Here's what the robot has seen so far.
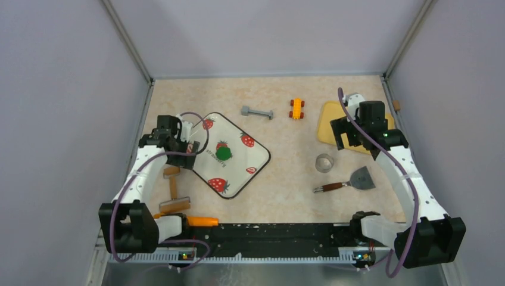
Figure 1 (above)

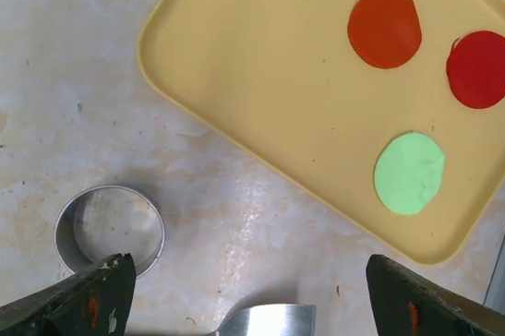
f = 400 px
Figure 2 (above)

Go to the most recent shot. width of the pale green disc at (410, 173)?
6.9 cm
